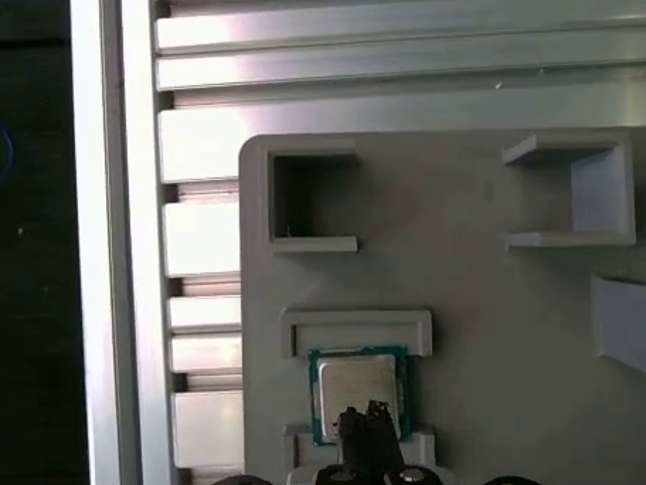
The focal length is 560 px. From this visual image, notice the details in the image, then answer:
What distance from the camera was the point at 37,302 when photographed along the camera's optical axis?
111.0cm

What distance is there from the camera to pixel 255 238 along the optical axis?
0.757 feet

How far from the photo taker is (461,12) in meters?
0.231

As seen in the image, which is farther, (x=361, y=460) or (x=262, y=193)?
(x=262, y=193)

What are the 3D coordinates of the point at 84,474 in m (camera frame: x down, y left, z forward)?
(0.448, 0.462, 1.107)

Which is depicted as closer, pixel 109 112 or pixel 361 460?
pixel 361 460

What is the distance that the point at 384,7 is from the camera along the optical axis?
23.3cm

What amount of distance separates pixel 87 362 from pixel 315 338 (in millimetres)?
100

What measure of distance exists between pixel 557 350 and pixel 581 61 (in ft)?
0.395

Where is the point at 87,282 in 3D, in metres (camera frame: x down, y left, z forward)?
(0.017, 0.100, 0.240)

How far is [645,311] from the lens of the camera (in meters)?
0.188

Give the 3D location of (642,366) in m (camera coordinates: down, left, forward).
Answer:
(0.043, -0.110, 0.192)

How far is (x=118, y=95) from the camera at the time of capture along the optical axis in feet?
0.792

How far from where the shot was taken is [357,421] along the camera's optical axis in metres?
0.154

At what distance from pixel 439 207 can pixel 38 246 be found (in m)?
1.074

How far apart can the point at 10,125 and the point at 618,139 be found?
3.931ft

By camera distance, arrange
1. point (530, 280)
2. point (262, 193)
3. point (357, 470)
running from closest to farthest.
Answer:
point (357, 470), point (262, 193), point (530, 280)

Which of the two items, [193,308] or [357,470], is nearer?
[357,470]

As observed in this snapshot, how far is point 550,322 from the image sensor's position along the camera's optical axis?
0.737 feet

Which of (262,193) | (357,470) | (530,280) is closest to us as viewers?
(357,470)

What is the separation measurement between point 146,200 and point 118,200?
13 mm

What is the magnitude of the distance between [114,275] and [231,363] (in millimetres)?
63

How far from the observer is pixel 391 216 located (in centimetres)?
22.7
